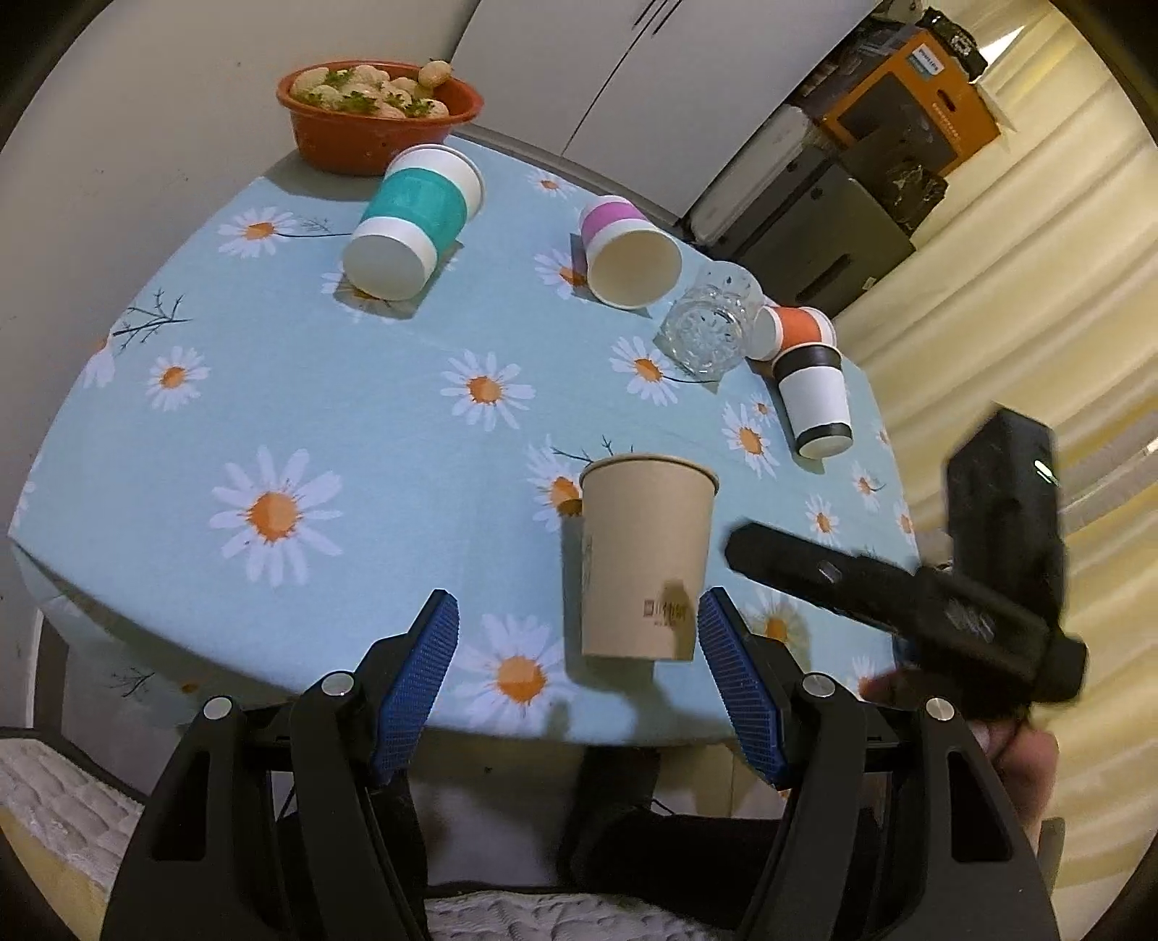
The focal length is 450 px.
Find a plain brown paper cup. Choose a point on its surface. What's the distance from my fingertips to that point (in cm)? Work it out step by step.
Where the fingertips would meet: at (580, 600), depth ~ 13.1 cm
Plain brown paper cup: at (646, 558), depth ~ 18.3 cm
Forward = object depth - fingertip depth = 18.3 - 13.1 = 5.2 cm
Right of the fingertips ~ 2.8 cm
Down from the fingertips ~ -0.4 cm
Straight-line distance = sqrt(forward**2 + right**2 + down**2) = sqrt(5.2**2 + 2.8**2 + (-0.4)**2) = 5.9 cm
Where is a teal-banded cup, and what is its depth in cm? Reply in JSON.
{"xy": [413, 221], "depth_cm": 20.2}
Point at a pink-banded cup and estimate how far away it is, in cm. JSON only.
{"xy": [627, 250], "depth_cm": 29.6}
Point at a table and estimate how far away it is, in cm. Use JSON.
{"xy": [348, 435], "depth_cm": 19.8}
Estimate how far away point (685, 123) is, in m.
1.104
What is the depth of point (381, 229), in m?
0.194
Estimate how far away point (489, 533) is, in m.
0.214
